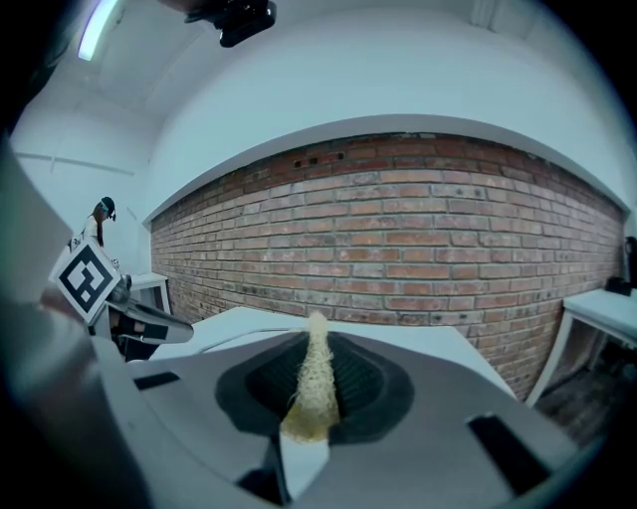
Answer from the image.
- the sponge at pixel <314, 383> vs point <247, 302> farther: point <247, 302>
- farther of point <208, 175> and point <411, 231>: point <208, 175>
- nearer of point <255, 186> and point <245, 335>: point <245, 335>
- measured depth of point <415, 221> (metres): 0.470
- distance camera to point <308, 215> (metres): 0.599
